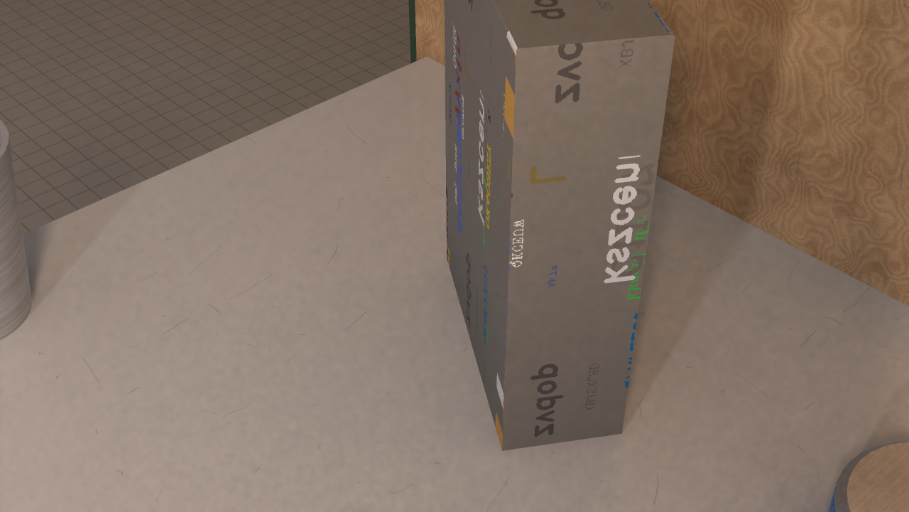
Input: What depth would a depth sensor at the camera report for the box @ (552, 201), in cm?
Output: 43.8 cm
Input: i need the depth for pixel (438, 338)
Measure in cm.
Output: 58.7 cm
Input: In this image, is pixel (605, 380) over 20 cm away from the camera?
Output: yes
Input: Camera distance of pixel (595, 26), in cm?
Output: 40.7 cm
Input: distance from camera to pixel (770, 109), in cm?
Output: 61.9 cm
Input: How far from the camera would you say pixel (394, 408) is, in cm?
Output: 54.7 cm
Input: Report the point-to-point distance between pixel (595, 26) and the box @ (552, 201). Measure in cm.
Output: 7.2 cm
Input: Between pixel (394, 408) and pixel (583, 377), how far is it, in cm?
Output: 10.1 cm
